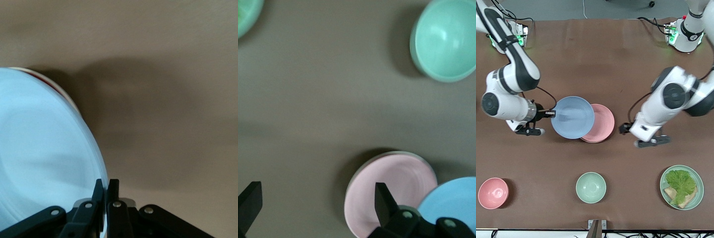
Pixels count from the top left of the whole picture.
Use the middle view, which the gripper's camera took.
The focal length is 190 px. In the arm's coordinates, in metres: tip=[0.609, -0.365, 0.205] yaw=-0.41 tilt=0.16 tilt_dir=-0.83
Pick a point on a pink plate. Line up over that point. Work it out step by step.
Pink plate: pixel (396, 191)
Going straight down, the gripper lands at: (309, 138)
Error right in the picture: about 0.167 m
Error up in the picture: about -0.114 m
Picture right, in the arm's axes = (cos(yaw), sin(yaw)) = (cos(-0.41), sin(-0.41)) = (0.917, -0.399)
Picture up, in the arm's axes = (-sin(yaw), cos(yaw)) = (0.399, 0.917)
Move = error right * picture right + error up * picture up = 0.167 * (0.917, -0.399) + (-0.114) * (0.399, 0.917) = (0.108, -0.171) m
Target = tip + move = (0.609, -0.365) + (0.108, -0.171) = (0.717, -0.536) m
Distance to move = sqrt(0.108^2 + (-0.171)^2) = 0.202 m
Lined up before the move (within 0.02 m)? 0.202 >= 0.02, so no
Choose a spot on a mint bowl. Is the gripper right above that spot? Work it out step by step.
Mint bowl: pixel (449, 39)
Going straight down, the gripper lands at: (309, 138)
Error right in the picture: about 0.265 m
Error up in the picture: about 0.177 m
Picture right, in the arm's axes = (cos(yaw), sin(yaw)) = (cos(-0.41), sin(-0.41)) = (0.917, -0.399)
Picture up, in the arm's axes = (-sin(yaw), cos(yaw)) = (0.399, 0.917)
Move = error right * picture right + error up * picture up = 0.265 * (0.917, -0.399) + 0.177 * (0.399, 0.917) = (0.314, 0.057) m
Target = tip + move = (0.609, -0.365) + (0.314, 0.057) = (0.923, -0.308) m
Distance to move = sqrt(0.314^2 + 0.057^2) = 0.319 m
Lined up (within 0.02 m)? 0.319 >= 0.02, so no
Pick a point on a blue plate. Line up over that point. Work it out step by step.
Blue plate: pixel (462, 203)
Going straight down, the gripper lands at: (309, 138)
Error right in the picture: about 0.273 m
Error up in the picture: about -0.121 m
Picture right, in the arm's axes = (cos(yaw), sin(yaw)) = (cos(-0.41), sin(-0.41)) = (0.917, -0.399)
Picture up, in the arm's axes = (-sin(yaw), cos(yaw)) = (0.399, 0.917)
Move = error right * picture right + error up * picture up = 0.273 * (0.917, -0.399) + (-0.121) * (0.399, 0.917) = (0.202, -0.220) m
Target = tip + move = (0.609, -0.365) + (0.202, -0.220) = (0.811, -0.585) m
Distance to move = sqrt(0.202^2 + (-0.220)^2) = 0.299 m
Lined up before the move (within 0.02 m)? 0.299 >= 0.02, so no
